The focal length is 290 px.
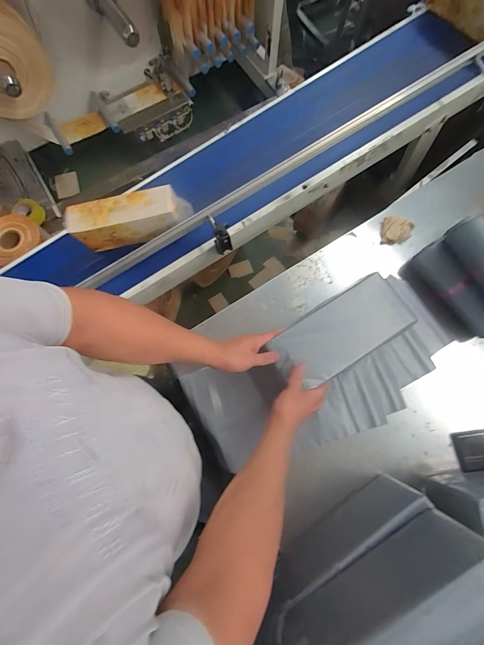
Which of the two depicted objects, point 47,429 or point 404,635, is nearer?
point 47,429

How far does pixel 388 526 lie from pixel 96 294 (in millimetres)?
590

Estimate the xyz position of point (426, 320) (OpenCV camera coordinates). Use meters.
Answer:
(0.448, -0.006, 0.707)

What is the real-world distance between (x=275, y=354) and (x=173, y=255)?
0.521m

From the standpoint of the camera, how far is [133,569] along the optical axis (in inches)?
8.52

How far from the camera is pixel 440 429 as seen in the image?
64.1 centimetres

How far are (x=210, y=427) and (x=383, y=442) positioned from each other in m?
0.379

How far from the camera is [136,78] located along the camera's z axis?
5.404ft

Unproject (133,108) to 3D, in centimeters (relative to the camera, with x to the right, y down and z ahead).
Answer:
(-60.5, -119.5, 162.9)

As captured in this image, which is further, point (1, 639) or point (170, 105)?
point (170, 105)

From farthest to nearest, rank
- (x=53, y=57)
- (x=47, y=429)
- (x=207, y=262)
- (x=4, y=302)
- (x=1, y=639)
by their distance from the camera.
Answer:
(x=53, y=57)
(x=207, y=262)
(x=4, y=302)
(x=47, y=429)
(x=1, y=639)

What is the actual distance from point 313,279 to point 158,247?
0.470 metres

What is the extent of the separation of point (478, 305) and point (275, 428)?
21.03 inches

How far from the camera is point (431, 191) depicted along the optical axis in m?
0.780

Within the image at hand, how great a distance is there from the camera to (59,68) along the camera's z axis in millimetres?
1564

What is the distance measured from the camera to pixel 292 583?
0.490m

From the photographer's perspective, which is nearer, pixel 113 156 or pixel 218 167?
pixel 218 167

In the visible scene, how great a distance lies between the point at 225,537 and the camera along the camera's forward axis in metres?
0.371

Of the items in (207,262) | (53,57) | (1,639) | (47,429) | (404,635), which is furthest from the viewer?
(53,57)

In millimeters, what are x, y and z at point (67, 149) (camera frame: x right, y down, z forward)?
(-925, -917, 1543)

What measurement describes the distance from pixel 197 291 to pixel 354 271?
1.045 metres

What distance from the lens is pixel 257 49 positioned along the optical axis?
1.656m

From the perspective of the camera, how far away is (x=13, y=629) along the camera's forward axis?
0.474 ft
